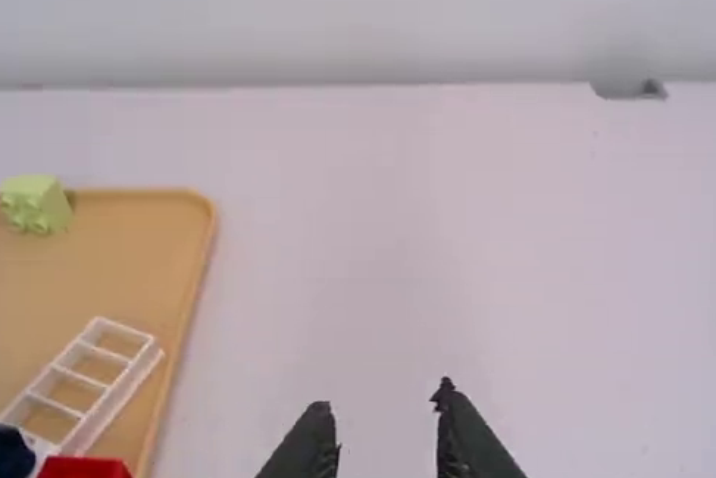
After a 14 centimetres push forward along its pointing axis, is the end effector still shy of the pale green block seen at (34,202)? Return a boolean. True
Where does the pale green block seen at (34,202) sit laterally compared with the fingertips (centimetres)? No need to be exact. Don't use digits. Left twenty-two centimetres.
